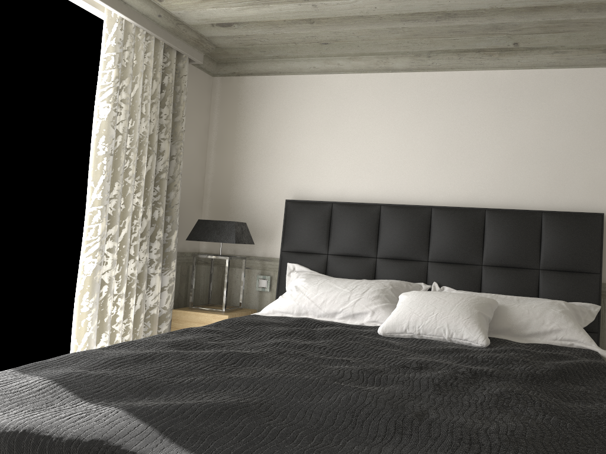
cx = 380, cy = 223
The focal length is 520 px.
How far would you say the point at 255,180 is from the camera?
439 centimetres

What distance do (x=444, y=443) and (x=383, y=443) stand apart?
161 mm

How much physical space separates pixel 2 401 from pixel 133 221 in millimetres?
2236

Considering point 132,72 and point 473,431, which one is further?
point 132,72

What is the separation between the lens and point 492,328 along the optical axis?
3.12 meters

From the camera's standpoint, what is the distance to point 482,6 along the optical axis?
314cm

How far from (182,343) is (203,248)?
223 cm

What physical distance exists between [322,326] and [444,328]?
2.50 feet

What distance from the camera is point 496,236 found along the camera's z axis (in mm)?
3724

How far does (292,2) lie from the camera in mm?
3243

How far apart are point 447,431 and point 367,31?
290 cm

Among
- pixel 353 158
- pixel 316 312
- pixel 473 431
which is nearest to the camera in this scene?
pixel 473 431

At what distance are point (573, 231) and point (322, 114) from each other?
217 centimetres

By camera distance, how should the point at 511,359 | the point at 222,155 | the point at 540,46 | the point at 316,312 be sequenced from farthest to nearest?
the point at 222,155
the point at 540,46
the point at 316,312
the point at 511,359

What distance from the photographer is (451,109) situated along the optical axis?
13.1ft

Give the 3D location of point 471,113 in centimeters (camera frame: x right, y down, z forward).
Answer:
(70, -84, 396)

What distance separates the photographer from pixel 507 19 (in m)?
3.29

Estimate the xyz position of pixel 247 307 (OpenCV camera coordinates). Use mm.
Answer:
(-1115, 709, 4334)

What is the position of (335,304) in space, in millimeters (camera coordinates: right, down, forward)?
(-297, 541, 3424)

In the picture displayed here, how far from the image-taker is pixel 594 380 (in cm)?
223

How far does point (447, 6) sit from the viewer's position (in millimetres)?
3163

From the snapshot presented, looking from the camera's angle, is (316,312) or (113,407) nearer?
(113,407)
